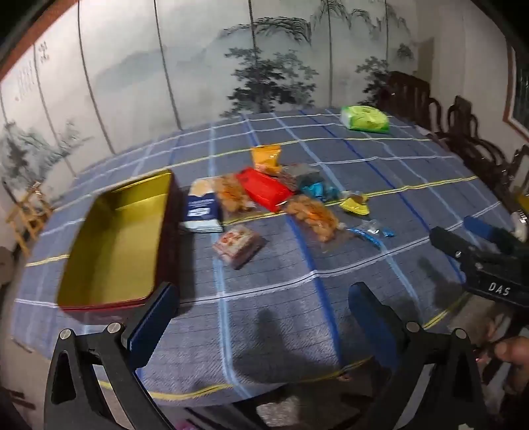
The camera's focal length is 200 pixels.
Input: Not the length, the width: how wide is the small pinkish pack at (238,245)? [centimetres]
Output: ~4.9 centimetres
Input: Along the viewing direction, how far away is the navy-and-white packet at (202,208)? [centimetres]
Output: ~28.8 centimetres
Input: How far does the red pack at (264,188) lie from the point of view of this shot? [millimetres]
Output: ~316 millimetres
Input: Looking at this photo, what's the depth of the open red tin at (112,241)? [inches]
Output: ~11.1 inches
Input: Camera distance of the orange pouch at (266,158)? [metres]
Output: ~0.344 metres
